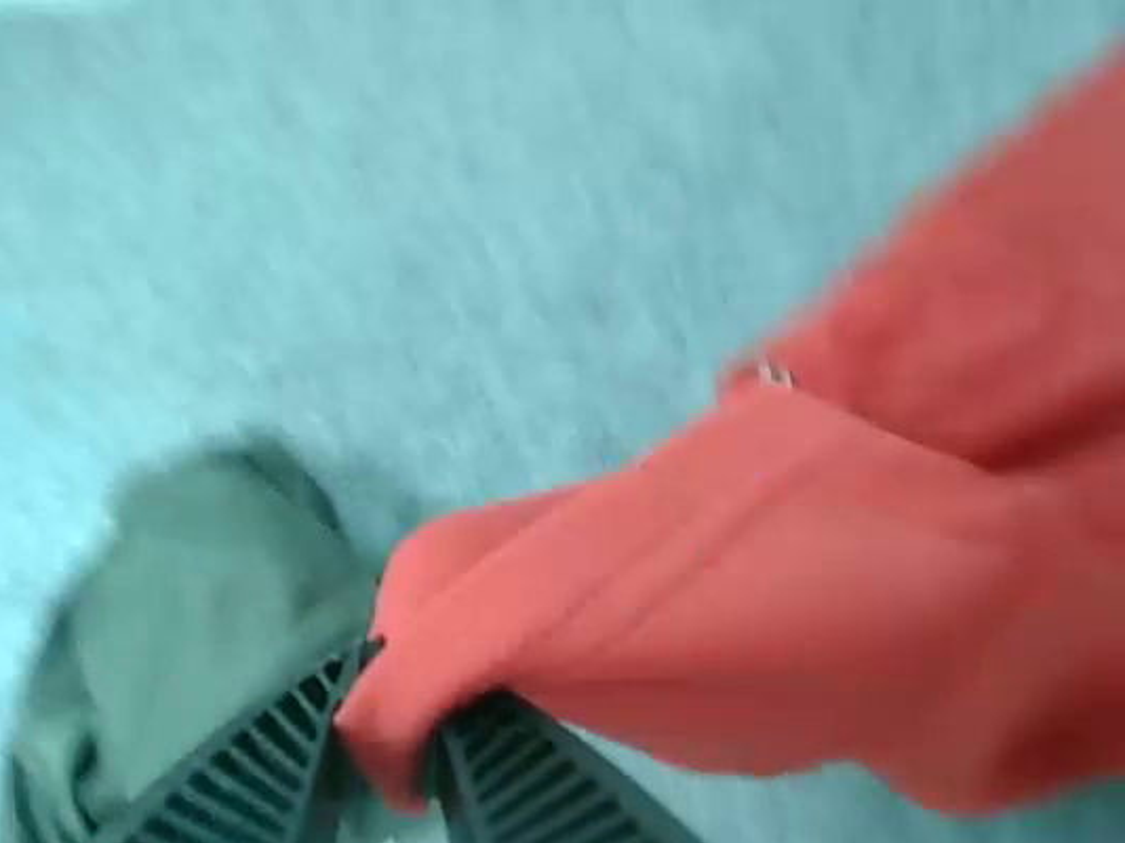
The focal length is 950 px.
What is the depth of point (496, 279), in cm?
36.9
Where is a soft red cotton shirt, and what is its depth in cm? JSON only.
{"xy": [641, 591], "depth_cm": 12.2}
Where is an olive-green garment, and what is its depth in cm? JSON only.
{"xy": [228, 580], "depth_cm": 27.8}
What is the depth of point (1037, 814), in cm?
26.2
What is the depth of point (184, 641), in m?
0.28
